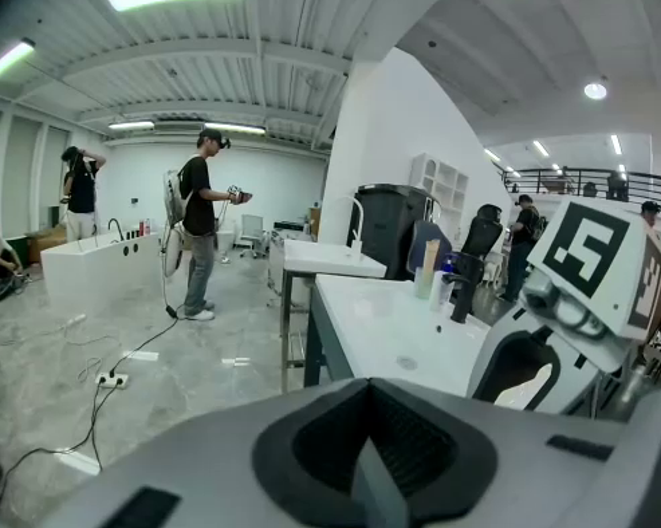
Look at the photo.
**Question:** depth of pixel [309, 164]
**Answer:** 4.618 meters

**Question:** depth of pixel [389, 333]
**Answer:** 0.389 meters

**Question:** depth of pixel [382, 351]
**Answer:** 0.319 meters

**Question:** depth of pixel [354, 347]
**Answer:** 0.321 meters

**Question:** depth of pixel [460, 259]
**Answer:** 0.452 meters

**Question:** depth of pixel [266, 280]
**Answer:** 2.907 meters

